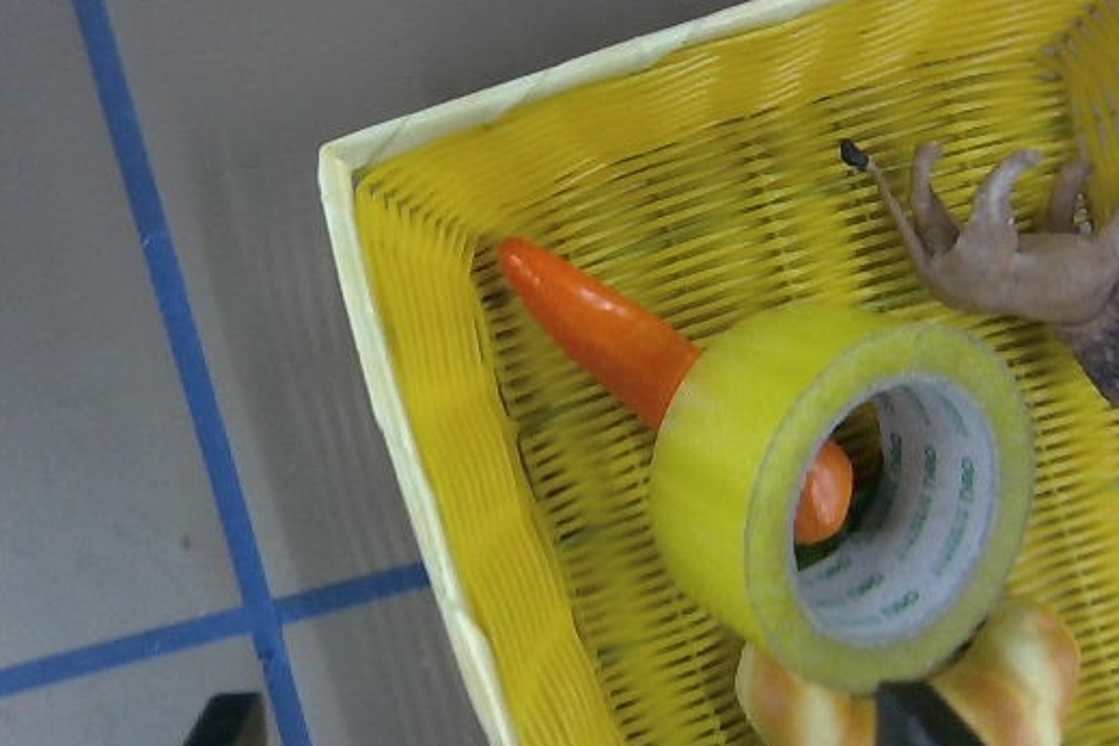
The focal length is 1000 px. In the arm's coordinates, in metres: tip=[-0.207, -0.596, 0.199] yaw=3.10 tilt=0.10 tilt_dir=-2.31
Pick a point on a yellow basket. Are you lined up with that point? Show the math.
Yellow basket: pixel (445, 544)
Where the gripper would land: (497, 511)
Offset right in the picture ≈ -0.017 m
Offset up in the picture ≈ -0.003 m
Picture right, in the arm's axes = (cos(yaw), sin(yaw)) = (cos(3.10), sin(3.10)) = (-0.999, 0.042)
Picture up, in the arm's axes = (-sin(yaw), cos(yaw)) = (-0.042, -0.999)
Move = offset right × picture right + offset up × picture up = -0.017 × (-0.999, 0.042) + (-0.003) × (-0.042, -0.999) = (0.017, 0.002) m
Goal = tip + move = (-0.207, -0.596) + (0.017, 0.002) = (-0.190, -0.594) m
Length of the move = √(0.017² + 0.002²) = 0.017 m
Lined up (within 0.02 m)? 0.017 < 0.02, so yes
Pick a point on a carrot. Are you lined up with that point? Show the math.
Carrot: pixel (604, 326)
Where the gripper would land: (497, 511)
Offset right in the picture ≈ 0.036 m
Offset up in the picture ≈ 0.059 m
Picture right, in the arm's axes = (cos(yaw), sin(yaw)) = (cos(3.10), sin(3.10)) = (-0.999, 0.042)
Picture up, in the arm's axes = (-sin(yaw), cos(yaw)) = (-0.042, -0.999)
Move = offset right × picture right + offset up × picture up = 0.036 × (-0.999, 0.042) + 0.059 × (-0.042, -0.999) = (-0.038, -0.057) m
Goal = tip + move = (-0.207, -0.596) + (-0.038, -0.057) = (-0.245, -0.653) m
Length of the move = √((-0.038)² + (-0.057)²) = 0.069 m
Lined up (within 0.02 m)? 0.069 ≥ 0.02, so no
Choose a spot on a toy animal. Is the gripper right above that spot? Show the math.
Toy animal: pixel (1035, 251)
Where the gripper would land: (497, 511)
Offset right in the picture ≈ 0.177 m
Offset up in the picture ≈ 0.079 m
Picture right, in the arm's axes = (cos(yaw), sin(yaw)) = (cos(3.10), sin(3.10)) = (-0.999, 0.042)
Picture up, in the arm's axes = (-sin(yaw), cos(yaw)) = (-0.042, -0.999)
Move = offset right × picture right + offset up × picture up = 0.177 × (-0.999, 0.042) + 0.079 × (-0.042, -0.999) = (-0.180, -0.071) m
Goal = tip + move = (-0.207, -0.596) + (-0.180, -0.071) = (-0.387, -0.667) m
Length of the move = √((-0.180)² + (-0.071)²) = 0.193 m
Lined up (within 0.02 m)? 0.193 ≥ 0.02, so no
